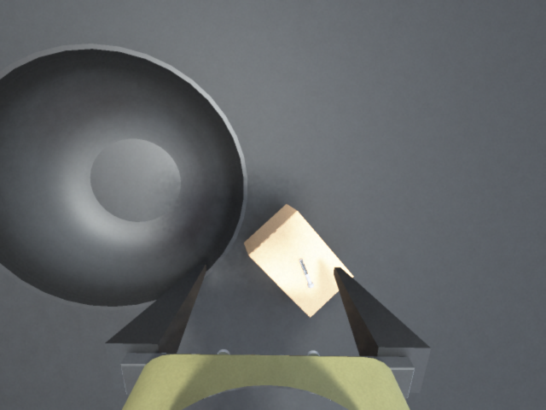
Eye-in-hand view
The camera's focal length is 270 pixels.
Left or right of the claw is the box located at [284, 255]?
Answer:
right
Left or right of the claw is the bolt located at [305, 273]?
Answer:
right
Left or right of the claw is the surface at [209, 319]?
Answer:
left
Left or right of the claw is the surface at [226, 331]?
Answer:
left
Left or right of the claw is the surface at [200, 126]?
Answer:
left
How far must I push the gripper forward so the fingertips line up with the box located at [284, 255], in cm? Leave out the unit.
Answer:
5.7
